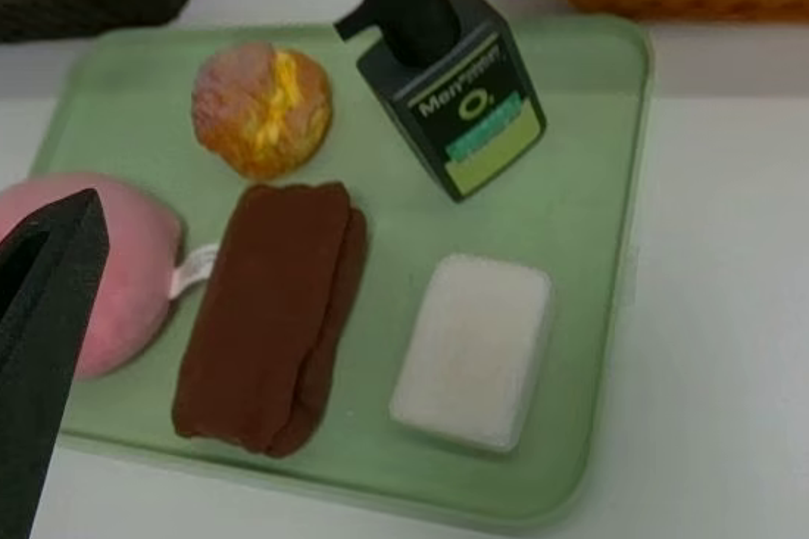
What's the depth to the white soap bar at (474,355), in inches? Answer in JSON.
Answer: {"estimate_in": 16.9}
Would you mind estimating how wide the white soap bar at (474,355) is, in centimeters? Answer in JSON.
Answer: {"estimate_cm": 5.9}
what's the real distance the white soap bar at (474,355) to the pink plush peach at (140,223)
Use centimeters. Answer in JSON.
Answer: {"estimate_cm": 20.3}
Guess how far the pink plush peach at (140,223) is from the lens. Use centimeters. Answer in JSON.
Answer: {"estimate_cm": 51.6}
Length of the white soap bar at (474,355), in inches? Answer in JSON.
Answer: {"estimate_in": 3.3}
